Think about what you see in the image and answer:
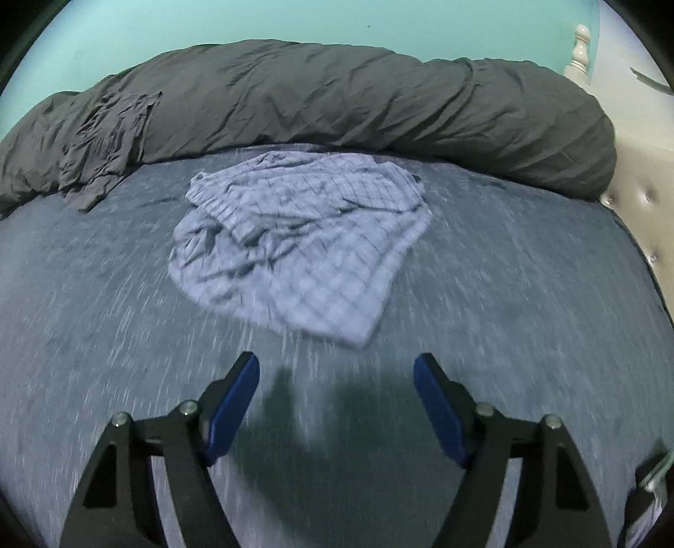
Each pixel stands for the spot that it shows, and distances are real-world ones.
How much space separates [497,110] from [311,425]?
0.435 meters

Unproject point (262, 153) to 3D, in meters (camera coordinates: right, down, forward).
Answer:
(-0.100, -0.182, 0.299)

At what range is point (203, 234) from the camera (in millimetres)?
215

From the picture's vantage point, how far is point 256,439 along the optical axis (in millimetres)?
125

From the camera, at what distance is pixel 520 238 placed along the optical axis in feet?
0.832

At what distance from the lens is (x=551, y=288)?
0.213 m

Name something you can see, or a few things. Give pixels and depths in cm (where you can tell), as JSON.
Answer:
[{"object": "checked shirt", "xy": [303, 248], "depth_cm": 21.5}, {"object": "bed", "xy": [105, 337]}, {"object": "rolled duvet", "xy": [357, 97], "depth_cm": 26.9}]

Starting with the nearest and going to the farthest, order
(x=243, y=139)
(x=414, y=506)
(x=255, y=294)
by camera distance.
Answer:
1. (x=414, y=506)
2. (x=255, y=294)
3. (x=243, y=139)

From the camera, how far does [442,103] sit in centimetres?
26.1

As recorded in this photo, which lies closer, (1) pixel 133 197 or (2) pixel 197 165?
(1) pixel 133 197

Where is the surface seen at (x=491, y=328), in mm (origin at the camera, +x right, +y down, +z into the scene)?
(124, 30, 183)

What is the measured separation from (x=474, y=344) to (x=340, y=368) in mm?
103

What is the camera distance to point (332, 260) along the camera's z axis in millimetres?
209

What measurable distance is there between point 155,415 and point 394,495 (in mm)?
151

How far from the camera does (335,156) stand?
1.014 feet

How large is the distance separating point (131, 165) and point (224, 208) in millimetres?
242

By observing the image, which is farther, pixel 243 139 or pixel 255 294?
pixel 243 139

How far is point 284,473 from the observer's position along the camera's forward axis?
114 millimetres
